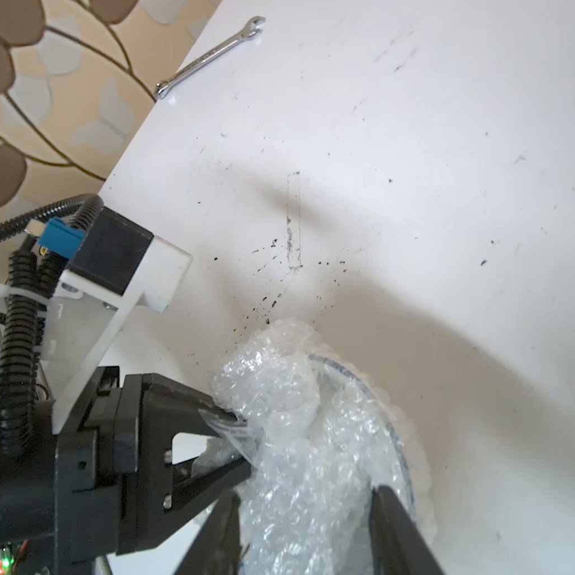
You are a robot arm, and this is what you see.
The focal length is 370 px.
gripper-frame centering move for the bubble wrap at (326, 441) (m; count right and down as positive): [0.013, 0.040]
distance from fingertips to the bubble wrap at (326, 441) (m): 0.075
